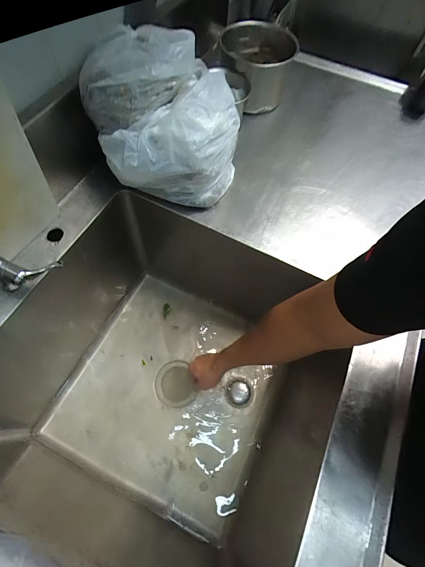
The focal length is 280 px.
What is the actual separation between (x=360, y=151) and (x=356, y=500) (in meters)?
0.690

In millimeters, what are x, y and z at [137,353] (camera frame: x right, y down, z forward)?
(-200, 187, 748)

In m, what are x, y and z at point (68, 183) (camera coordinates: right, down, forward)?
(-0.291, -0.202, 0.565)

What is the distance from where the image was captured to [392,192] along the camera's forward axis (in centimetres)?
59.9

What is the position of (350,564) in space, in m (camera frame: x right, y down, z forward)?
(0.168, 0.341, 0.340)

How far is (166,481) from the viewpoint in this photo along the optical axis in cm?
63.9

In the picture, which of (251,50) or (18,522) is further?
(251,50)

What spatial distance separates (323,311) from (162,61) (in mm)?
417

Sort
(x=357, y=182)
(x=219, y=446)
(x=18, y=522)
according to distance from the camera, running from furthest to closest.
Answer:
1. (x=219, y=446)
2. (x=357, y=182)
3. (x=18, y=522)

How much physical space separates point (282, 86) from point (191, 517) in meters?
0.972

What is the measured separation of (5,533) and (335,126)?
0.935 metres

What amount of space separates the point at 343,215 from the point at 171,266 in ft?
1.421

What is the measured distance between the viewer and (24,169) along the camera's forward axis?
0.392 m

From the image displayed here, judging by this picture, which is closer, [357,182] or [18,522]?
[18,522]

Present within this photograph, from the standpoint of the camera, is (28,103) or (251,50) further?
(251,50)

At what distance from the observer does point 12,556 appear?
302 mm

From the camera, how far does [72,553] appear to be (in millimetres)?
355

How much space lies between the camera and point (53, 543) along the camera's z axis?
0.354 metres

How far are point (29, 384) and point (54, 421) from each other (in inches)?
4.49

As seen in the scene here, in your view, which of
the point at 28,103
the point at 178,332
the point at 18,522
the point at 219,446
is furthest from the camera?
the point at 178,332

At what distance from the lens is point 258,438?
70.7 cm

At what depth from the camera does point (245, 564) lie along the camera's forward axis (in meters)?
0.567

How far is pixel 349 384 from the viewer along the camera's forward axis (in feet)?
1.420
